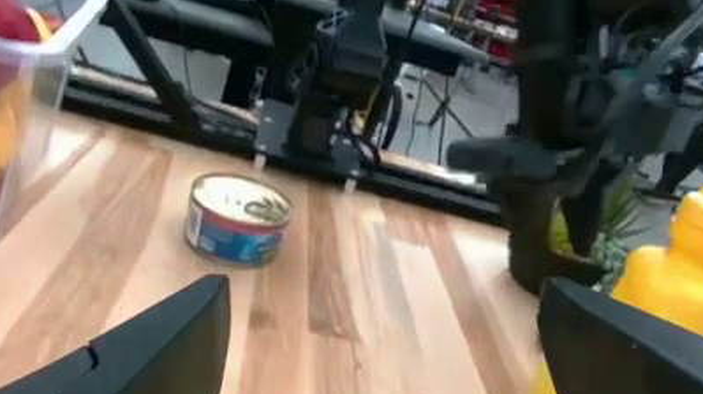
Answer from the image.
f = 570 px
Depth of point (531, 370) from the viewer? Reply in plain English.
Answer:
Point (531, 370) lies at roughly 0.454 metres from the camera.
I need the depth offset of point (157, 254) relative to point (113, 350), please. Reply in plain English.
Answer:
The extra depth of point (157, 254) over point (113, 350) is 0.360 metres.
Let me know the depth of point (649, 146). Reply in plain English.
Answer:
The photo places point (649, 146) at a depth of 0.367 metres.
